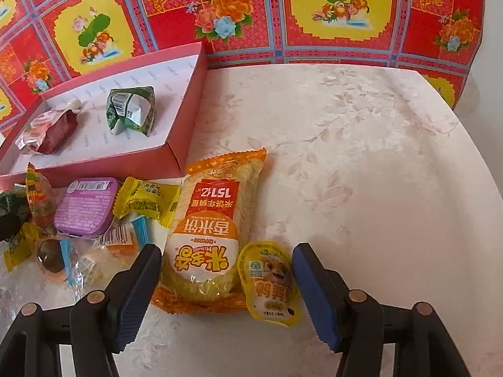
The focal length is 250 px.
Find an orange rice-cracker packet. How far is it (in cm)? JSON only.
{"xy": [213, 215], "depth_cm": 12.1}
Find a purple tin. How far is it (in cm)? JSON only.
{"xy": [84, 212], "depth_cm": 14.4}
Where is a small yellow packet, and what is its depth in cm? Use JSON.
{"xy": [271, 291], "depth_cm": 9.8}
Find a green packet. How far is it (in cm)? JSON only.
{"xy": [131, 107], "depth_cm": 19.3}
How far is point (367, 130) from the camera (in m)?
0.16
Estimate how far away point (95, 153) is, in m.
0.20
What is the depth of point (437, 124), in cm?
15.5
